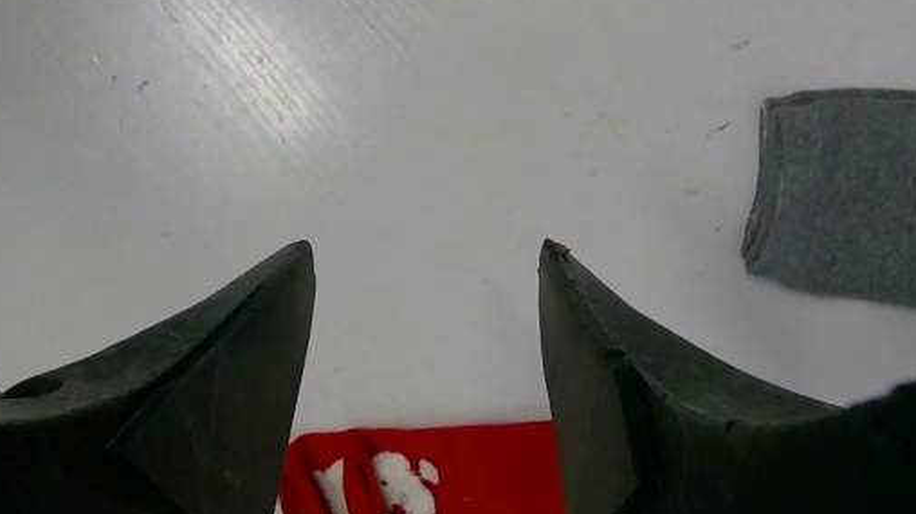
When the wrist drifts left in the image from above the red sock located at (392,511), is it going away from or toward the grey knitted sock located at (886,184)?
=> Away from.
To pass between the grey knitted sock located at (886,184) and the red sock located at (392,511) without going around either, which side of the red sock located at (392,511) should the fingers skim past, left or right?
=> Right.
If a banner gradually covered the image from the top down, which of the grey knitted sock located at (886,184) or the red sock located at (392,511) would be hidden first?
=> The grey knitted sock.
